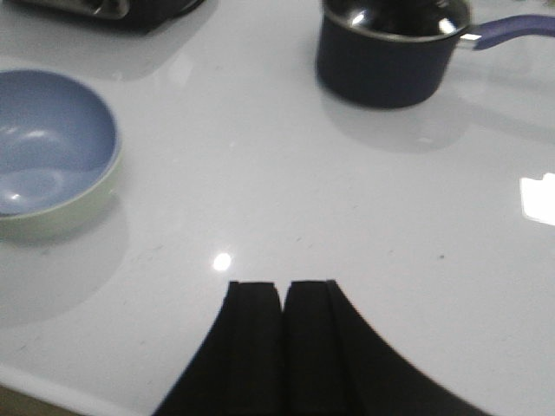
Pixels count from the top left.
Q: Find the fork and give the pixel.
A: no fork visible
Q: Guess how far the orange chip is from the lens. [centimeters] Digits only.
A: not found
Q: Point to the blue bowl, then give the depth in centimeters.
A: (48, 144), 40.2 centimeters
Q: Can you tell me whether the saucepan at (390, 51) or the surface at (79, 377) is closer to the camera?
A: surface at (79, 377)
